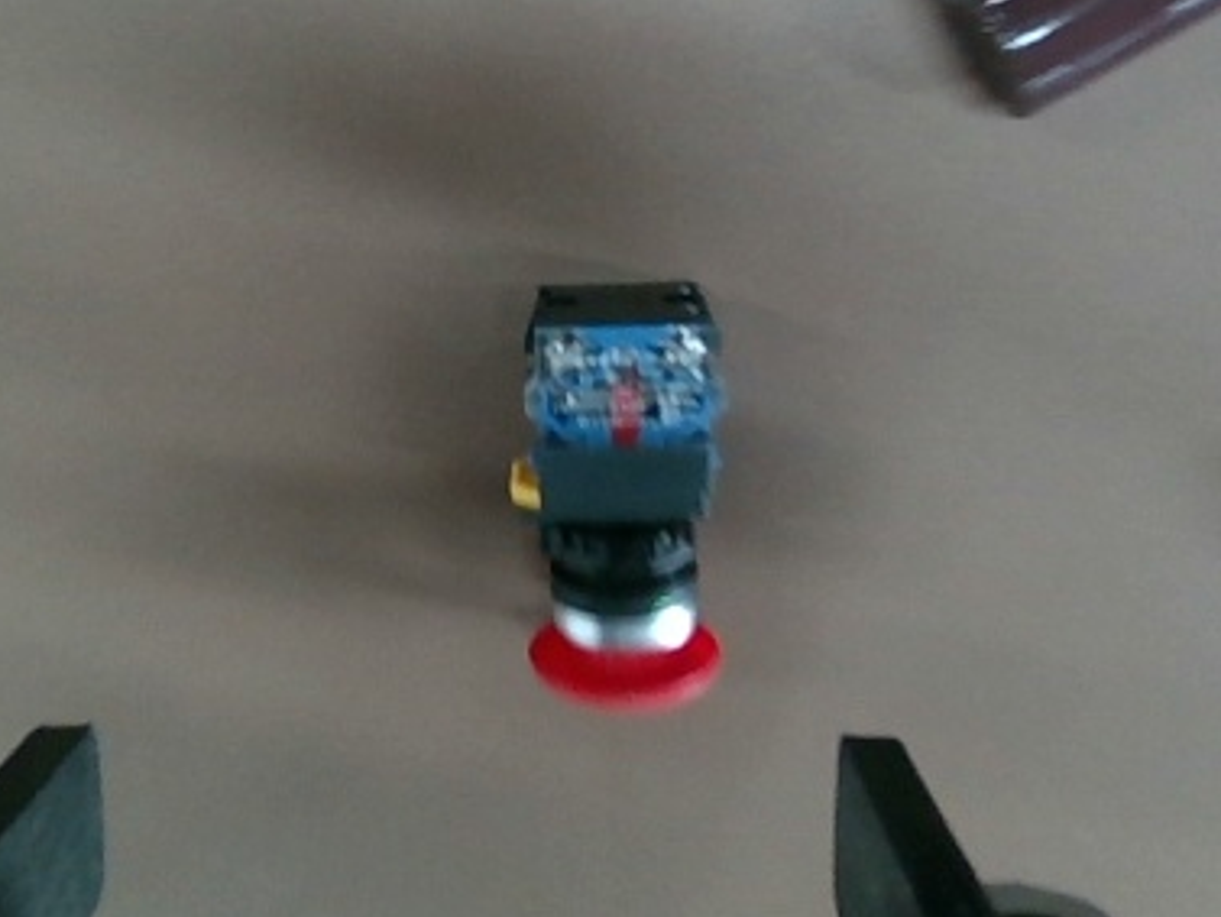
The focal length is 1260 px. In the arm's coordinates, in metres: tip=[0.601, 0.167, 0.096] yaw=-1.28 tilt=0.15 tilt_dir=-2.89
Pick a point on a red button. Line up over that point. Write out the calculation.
Red button: at (620, 497)
Spot straight below the gripper: (507, 466)
Gap right in the picture ~ 0.022 m
Gap up in the picture ~ 0.006 m (measured in the arm's xy plane; from this camera angle, the point appears below the landing spot)
Picture right, in the arm's axes = (cos(yaw), sin(yaw)) = (cos(-1.28), sin(-1.28)) = (0.287, -0.958)
Picture up, in the arm's axes = (-sin(yaw), cos(yaw)) = (0.958, 0.287)
Move = gap right * picture right + gap up * picture up = 0.022 * (0.287, -0.958) + 0.006 * (0.958, 0.287) = (0.012, -0.019) m
New position = tip + move = (0.601, 0.167) + (0.012, -0.019) = (0.613, 0.148) m
Distance to move = sqrt(0.012**2 + (-0.019)**2) = 0.022 m
Lined up before the move (within 0.02 m)? 0.022 >= 0.02, so no
